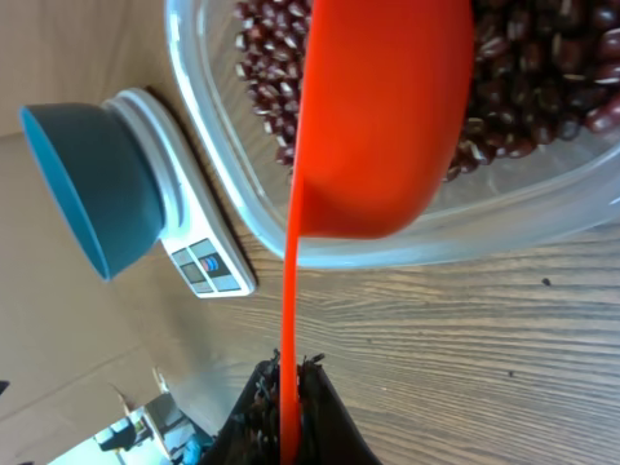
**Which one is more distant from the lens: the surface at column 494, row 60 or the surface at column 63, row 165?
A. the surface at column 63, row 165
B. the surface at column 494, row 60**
A

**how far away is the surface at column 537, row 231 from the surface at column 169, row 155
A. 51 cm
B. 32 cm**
B

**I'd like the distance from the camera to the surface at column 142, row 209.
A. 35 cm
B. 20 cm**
A

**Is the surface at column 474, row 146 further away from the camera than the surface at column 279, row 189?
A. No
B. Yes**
A

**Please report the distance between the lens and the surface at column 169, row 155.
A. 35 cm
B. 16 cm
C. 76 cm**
A

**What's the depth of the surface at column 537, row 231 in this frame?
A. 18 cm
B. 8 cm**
B

